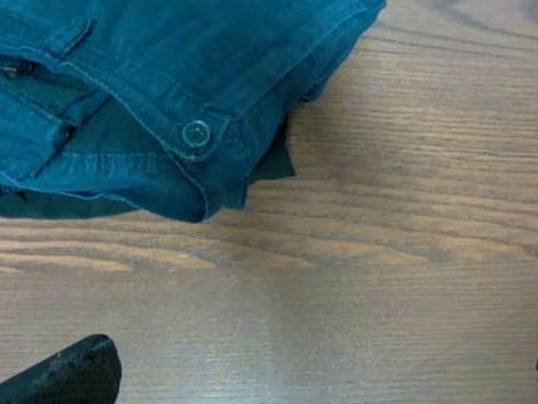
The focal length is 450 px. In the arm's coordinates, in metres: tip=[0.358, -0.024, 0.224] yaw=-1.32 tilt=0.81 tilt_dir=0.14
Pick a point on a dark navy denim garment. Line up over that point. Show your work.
Dark navy denim garment: at (103, 72)
Going straight down, the gripper lands at: (289, 360)
Error right in the image: about -0.111 m
Error up in the image: about 0.144 m
Image right, in the arm's axes = (cos(yaw), sin(yaw)) = (cos(-1.32), sin(-1.32)) = (0.248, -0.969)
Image up, in the arm's axes = (-sin(yaw), cos(yaw)) = (0.969, 0.248)
Move = error right * image right + error up * image up = -0.111 * (0.248, -0.969) + 0.144 * (0.969, 0.248) = (0.112, 0.143) m
Target = tip + move = (0.358, -0.024) + (0.112, 0.143) = (0.470, 0.119) m
Distance to move = sqrt(0.112^2 + 0.143^2) = 0.182 m
Lined up before moving (within 0.02 m)? 0.182 >= 0.02, so no
